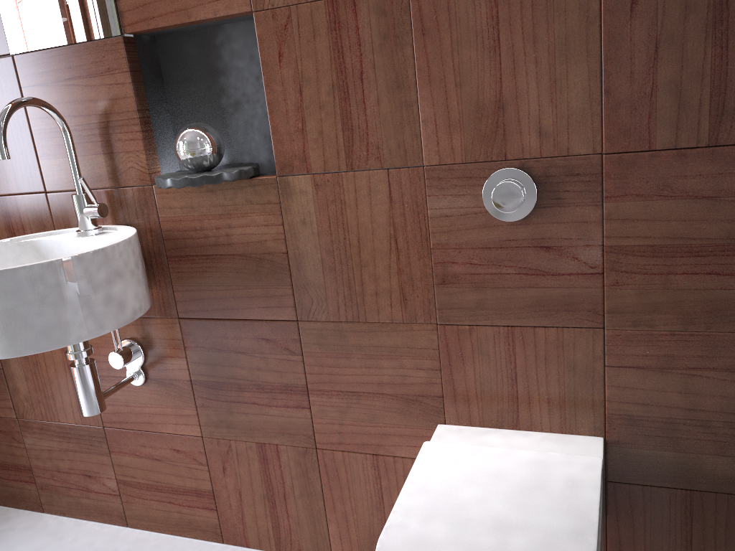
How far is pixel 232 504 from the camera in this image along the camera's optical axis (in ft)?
5.34

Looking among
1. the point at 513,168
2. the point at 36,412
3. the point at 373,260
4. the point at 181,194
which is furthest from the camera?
the point at 36,412

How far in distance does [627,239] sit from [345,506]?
0.88 metres

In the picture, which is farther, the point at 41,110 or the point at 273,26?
the point at 41,110

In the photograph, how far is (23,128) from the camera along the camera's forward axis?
151cm

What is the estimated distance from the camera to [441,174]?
1189mm

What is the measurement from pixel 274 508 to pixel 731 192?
1217 millimetres

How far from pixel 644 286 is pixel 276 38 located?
0.82m

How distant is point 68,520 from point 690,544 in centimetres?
164

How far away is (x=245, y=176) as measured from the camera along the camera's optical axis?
1.31 m

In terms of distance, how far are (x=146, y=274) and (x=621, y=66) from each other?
3.52ft

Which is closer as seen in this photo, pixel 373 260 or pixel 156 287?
pixel 373 260

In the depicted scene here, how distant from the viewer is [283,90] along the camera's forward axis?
1.25m

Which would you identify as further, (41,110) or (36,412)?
(36,412)

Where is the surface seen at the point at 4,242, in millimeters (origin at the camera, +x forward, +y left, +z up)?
(1458, 831, 75)

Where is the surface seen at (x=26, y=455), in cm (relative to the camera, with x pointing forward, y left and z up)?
(186, 100, -53)

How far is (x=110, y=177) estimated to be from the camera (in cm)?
146

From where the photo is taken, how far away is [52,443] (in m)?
1.80

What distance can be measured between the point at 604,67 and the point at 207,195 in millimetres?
829

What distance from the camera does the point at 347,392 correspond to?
4.62 ft

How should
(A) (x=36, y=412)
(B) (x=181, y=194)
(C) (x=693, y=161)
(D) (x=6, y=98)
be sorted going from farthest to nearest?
1. (A) (x=36, y=412)
2. (D) (x=6, y=98)
3. (B) (x=181, y=194)
4. (C) (x=693, y=161)

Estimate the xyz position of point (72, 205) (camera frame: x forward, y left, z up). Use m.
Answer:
(1.52, 0.71, 0.17)

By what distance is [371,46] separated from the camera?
1.17m
